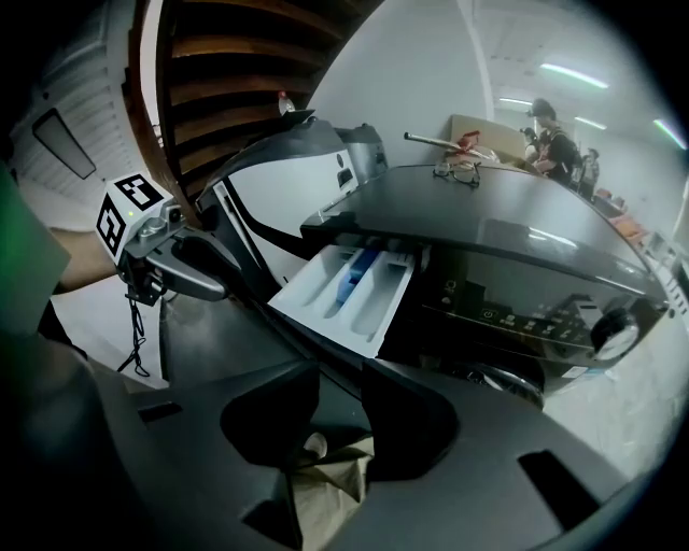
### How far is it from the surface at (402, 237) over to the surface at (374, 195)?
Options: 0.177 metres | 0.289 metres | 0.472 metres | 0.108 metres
0.177 metres

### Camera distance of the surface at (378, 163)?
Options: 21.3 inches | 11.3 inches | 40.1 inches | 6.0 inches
40.1 inches

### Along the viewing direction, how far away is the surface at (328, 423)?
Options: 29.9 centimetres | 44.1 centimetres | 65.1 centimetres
65.1 centimetres

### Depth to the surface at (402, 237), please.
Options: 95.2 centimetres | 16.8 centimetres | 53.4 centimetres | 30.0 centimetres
16.8 centimetres

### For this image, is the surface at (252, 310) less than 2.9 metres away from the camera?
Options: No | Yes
Yes

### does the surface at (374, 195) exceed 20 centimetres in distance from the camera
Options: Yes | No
Yes

